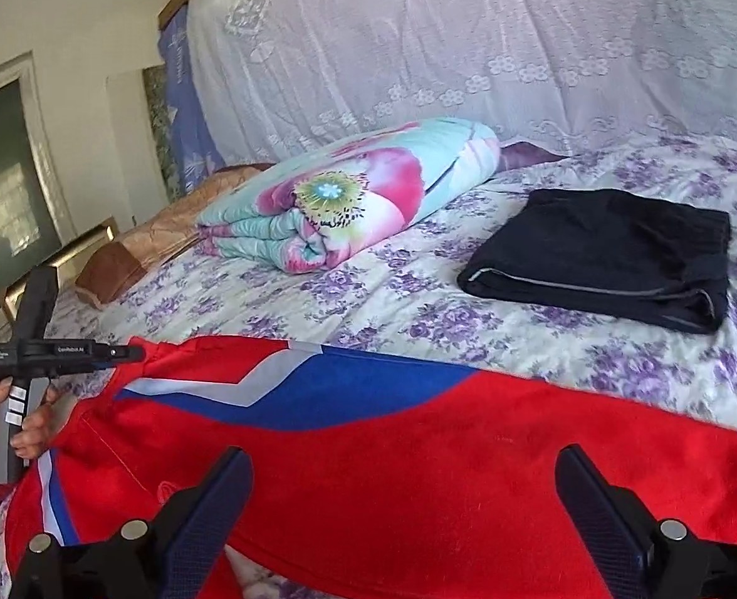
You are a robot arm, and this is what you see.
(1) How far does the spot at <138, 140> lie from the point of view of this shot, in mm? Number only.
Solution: 1446
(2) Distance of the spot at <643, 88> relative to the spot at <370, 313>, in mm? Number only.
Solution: 523
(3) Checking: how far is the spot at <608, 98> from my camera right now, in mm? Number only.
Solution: 459
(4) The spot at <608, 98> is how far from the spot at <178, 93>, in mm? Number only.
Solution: 1539
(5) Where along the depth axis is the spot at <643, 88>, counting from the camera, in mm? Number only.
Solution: 402
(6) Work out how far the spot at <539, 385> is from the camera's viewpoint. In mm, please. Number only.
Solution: 219
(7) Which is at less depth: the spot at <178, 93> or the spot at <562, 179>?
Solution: spot at <562, 179>
